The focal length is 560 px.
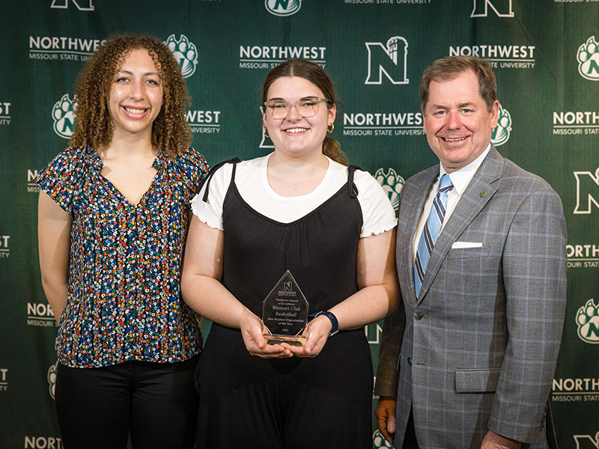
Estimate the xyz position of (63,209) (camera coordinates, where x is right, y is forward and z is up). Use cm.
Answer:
(-75, 177, 5)

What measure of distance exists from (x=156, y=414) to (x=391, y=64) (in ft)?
6.86

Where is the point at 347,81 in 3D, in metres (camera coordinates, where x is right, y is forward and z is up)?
(0.26, 2.96, 0.76)

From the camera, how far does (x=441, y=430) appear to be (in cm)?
161

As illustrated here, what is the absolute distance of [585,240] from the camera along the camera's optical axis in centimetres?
297

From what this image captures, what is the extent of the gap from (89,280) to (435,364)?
3.54ft

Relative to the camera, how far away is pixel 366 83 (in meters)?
2.96

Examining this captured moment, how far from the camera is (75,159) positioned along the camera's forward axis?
180 cm

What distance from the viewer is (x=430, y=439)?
163 cm

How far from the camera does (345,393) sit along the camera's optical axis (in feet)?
5.41

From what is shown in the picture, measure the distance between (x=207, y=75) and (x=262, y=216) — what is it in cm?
156

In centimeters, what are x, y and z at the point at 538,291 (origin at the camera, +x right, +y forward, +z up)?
(64, 149, -18)

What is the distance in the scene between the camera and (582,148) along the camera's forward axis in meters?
2.93

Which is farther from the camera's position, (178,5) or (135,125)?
(178,5)

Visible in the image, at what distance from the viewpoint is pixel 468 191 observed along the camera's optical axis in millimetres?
1619

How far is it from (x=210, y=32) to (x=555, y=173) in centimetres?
198

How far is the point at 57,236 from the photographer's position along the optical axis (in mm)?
1837

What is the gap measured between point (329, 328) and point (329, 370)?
0.51 ft

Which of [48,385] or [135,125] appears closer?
[135,125]

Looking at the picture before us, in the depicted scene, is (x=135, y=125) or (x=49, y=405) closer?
(x=135, y=125)

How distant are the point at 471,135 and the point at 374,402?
1982 millimetres
